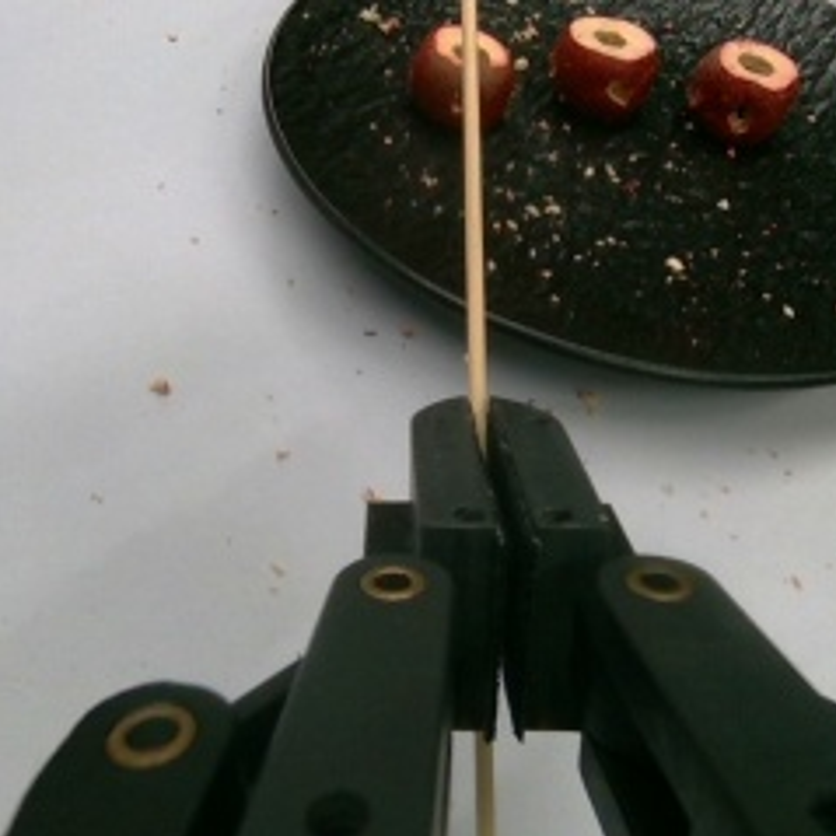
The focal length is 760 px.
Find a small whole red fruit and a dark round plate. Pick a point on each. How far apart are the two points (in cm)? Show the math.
Small whole red fruit: pixel (606, 57), depth ≈ 21.5 cm
Dark round plate: pixel (788, 264), depth ≈ 19.7 cm
Difference across the image ≈ 7.5 cm
Depth difference = 21.5 - 19.7 = 1.8 cm
Total distance = √(difference across the image² + depth difference²) = √(7.5² + 1.8²) = 7.7 cm
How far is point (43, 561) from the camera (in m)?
0.144
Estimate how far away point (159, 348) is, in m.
0.175
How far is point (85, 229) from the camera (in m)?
0.195
